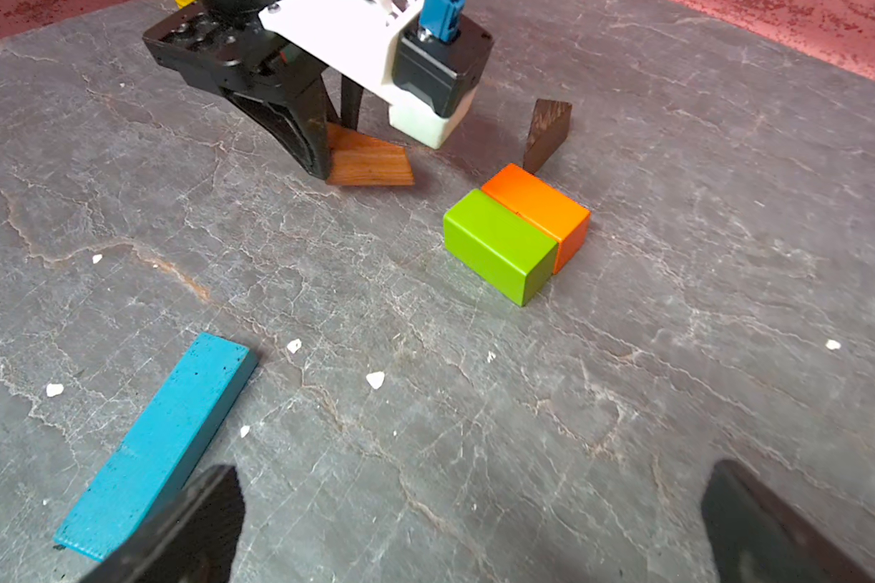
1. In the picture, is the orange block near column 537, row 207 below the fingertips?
No.
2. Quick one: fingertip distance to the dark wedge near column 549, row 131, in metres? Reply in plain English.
From the fingertips, the distance to the dark wedge near column 549, row 131 comes to 0.266 meters.
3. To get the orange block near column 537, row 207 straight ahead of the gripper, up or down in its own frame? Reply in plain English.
For pointing at the orange block near column 537, row 207, the required vertical shift in gripper coordinates is down.
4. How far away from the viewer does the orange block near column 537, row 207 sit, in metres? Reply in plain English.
The estimated depth of the orange block near column 537, row 207 from the camera is 0.279 meters.
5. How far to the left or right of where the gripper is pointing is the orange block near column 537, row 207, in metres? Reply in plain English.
The left-right offset of the orange block near column 537, row 207 with respect to the end effector is 0.039 meters to the right.
